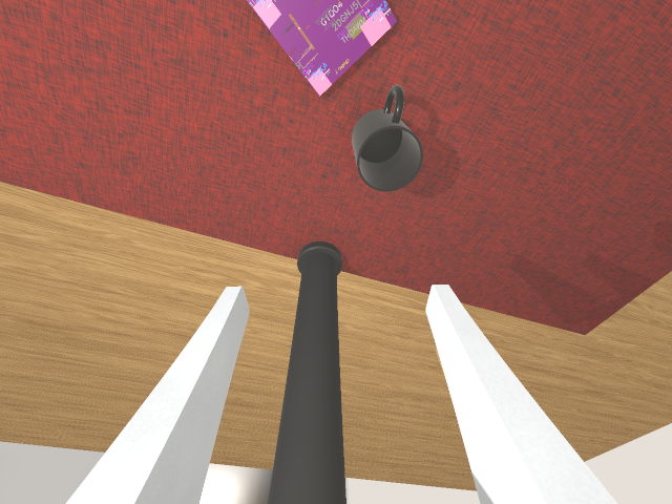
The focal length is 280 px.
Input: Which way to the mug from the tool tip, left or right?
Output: Right.
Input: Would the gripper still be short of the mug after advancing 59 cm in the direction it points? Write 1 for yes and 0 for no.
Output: 0
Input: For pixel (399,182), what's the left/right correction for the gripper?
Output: Right: 8.4 cm.
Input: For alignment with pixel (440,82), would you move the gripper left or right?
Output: Right.
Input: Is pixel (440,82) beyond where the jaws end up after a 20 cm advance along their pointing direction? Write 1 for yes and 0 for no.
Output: 1
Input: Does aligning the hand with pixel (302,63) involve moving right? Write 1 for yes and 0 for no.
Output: 0
